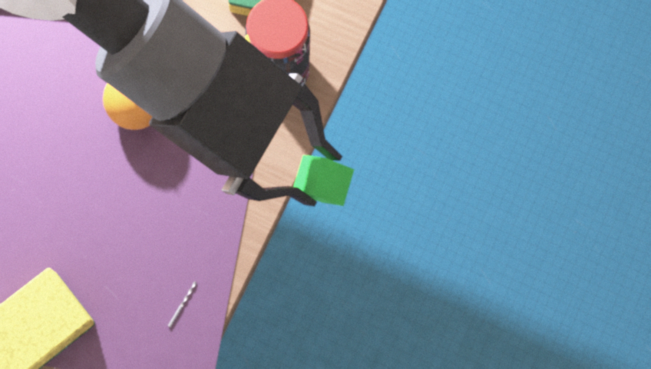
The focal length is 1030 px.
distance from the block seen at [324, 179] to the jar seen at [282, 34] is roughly 0.296 m
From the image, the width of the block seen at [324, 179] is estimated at 0.039 m.
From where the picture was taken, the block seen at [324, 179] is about 0.735 m away.
